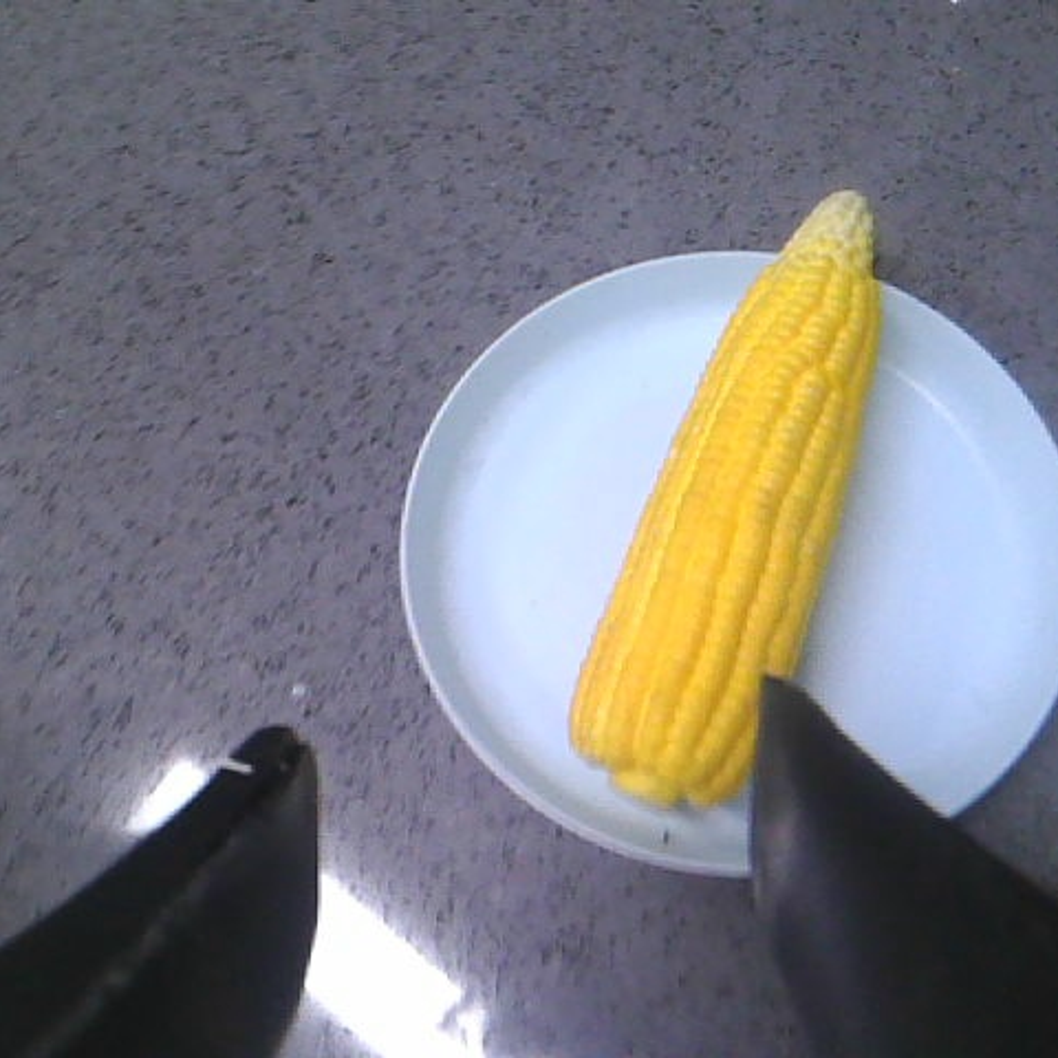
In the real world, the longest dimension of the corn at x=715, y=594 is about 18.0 centimeters.
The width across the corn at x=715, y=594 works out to 4.8 centimeters.
